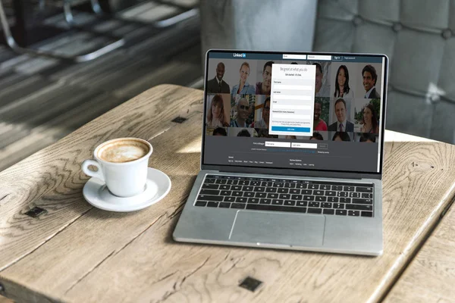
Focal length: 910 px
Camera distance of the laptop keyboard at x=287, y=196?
142 centimeters
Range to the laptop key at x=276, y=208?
139 centimeters
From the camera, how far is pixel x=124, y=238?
134 centimeters
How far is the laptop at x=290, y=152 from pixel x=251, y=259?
25 centimeters
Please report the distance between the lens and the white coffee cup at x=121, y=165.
136 centimeters
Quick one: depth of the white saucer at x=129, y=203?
140 centimeters
